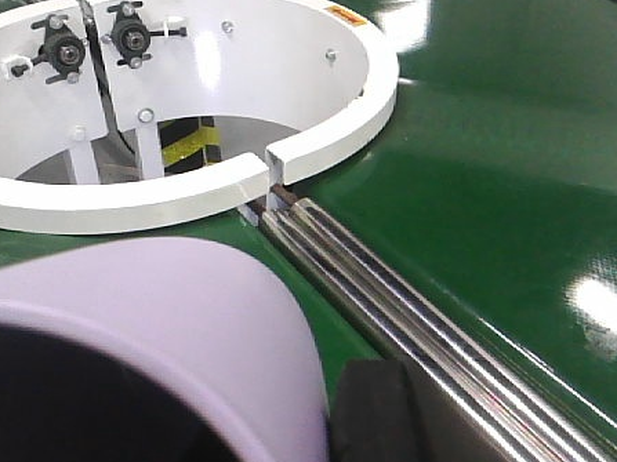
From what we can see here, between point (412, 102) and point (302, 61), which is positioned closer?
point (412, 102)

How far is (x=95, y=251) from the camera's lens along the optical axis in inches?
4.73

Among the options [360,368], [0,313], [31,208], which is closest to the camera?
[0,313]

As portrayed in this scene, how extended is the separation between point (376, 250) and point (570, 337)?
0.192m

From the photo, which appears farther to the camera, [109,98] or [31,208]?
[109,98]

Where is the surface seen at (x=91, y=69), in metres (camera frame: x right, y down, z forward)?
(-0.344, -0.257, 1.097)

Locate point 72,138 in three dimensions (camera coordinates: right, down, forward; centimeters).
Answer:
(-38.9, -15.3, 113.9)

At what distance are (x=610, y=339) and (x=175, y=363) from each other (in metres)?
0.566

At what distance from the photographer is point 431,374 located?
550 mm

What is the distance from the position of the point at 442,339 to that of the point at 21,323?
521mm

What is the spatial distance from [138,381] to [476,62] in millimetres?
915

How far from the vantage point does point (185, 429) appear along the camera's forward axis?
167 millimetres

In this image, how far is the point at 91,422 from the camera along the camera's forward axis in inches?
6.02

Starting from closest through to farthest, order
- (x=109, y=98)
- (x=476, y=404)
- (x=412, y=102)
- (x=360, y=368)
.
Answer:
(x=360, y=368) → (x=476, y=404) → (x=412, y=102) → (x=109, y=98)

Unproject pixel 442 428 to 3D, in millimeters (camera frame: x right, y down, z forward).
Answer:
(19, 28, 97)

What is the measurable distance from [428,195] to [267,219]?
0.581 feet

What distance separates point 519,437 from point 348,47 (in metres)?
0.645

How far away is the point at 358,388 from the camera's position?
0.346ft

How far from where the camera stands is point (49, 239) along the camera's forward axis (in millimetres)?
670

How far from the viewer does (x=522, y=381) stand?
1.785ft

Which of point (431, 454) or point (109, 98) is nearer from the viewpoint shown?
point (431, 454)

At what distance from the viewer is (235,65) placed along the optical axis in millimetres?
1154

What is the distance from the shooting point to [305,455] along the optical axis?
0.088 meters
